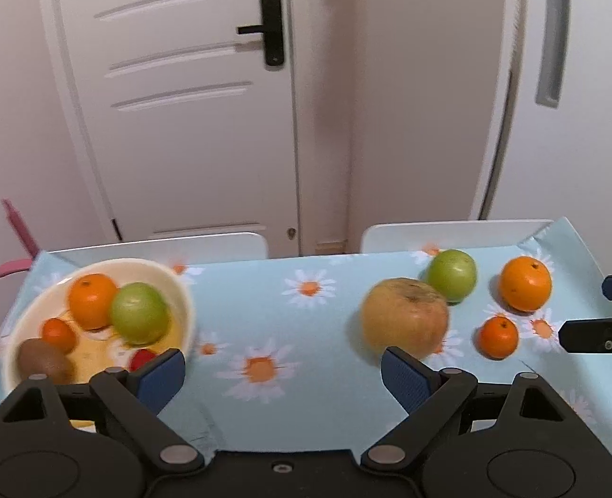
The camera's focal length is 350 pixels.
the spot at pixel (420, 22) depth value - 50.2 centimetres
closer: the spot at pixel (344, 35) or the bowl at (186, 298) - the bowl at (186, 298)
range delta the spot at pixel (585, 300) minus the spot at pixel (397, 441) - 25.0 centimetres
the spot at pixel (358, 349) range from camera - 29.2 centimetres
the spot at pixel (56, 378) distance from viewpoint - 22.0 centimetres
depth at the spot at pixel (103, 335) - 29.0 centimetres
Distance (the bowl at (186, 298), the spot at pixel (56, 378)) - 13.6 centimetres
